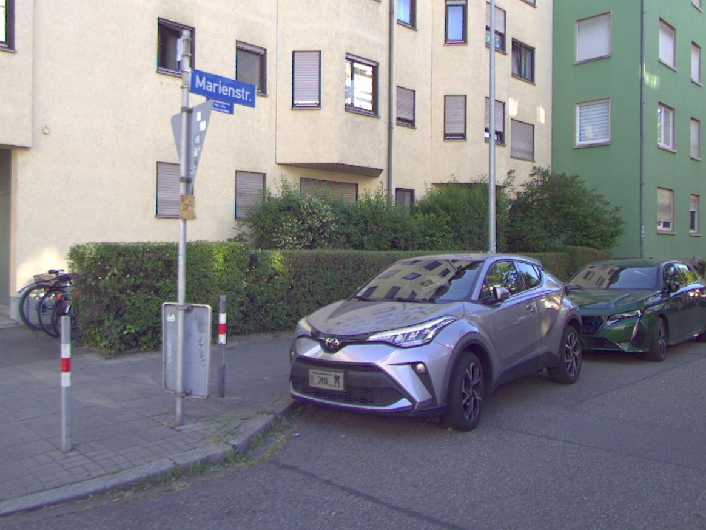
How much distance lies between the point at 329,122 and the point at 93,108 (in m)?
5.25

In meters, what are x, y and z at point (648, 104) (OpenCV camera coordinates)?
(10.35, -5.49, 22.52)

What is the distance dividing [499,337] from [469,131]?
12.7 meters

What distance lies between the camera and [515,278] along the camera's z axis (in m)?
6.85

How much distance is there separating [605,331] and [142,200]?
8091 mm

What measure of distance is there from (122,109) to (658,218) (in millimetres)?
20719

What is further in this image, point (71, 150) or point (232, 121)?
point (232, 121)

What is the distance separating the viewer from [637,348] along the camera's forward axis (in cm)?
957

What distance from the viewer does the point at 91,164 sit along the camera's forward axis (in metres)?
10.2

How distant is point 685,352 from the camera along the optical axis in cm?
944

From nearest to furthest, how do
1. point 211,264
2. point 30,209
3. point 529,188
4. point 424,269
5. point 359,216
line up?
point 424,269, point 211,264, point 30,209, point 359,216, point 529,188

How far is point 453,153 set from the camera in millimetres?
17921

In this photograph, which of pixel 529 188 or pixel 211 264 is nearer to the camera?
pixel 211 264

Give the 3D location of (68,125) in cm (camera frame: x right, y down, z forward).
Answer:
(-499, -234, 987)

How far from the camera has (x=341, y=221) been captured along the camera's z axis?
12412 millimetres

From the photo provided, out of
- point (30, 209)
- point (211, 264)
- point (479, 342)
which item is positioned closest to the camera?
point (479, 342)

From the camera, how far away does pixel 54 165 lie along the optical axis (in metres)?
9.74

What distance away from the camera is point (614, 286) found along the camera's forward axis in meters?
9.59

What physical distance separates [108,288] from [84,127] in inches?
157

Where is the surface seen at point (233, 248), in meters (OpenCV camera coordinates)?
(-1.79, -0.23, 8.79)

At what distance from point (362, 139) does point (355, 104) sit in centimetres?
80

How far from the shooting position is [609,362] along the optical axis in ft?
27.8

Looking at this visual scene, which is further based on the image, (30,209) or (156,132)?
(156,132)
